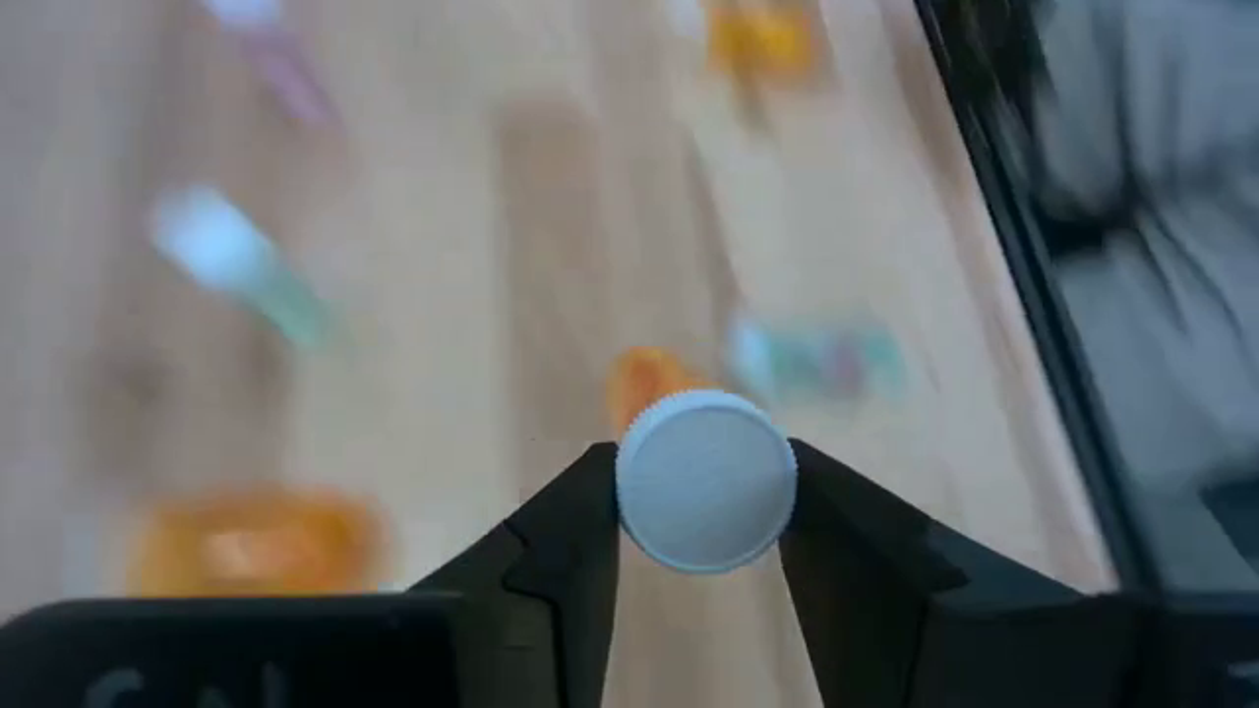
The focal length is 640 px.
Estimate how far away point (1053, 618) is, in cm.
4.3
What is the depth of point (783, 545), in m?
0.098
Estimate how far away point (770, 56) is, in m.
0.361
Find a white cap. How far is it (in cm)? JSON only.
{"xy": [705, 459], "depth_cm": 9.1}
